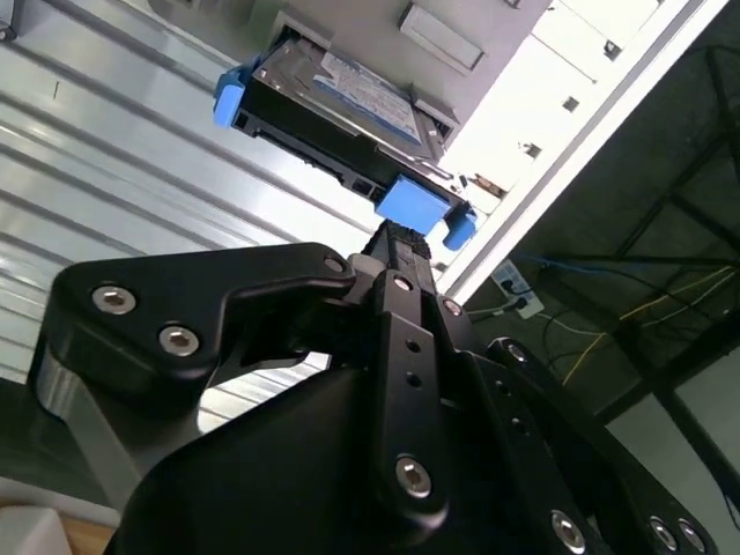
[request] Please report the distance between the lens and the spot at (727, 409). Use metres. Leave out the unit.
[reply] 1.30
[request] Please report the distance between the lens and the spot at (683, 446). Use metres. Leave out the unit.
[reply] 1.41
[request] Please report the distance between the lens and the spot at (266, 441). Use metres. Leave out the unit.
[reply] 0.07
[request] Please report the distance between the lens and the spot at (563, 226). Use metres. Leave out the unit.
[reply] 1.28
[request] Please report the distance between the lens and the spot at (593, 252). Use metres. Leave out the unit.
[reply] 1.32
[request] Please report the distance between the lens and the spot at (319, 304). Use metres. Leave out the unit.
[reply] 0.11
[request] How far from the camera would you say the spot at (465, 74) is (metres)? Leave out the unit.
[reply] 0.30
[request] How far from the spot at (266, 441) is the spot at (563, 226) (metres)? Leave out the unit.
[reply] 1.34
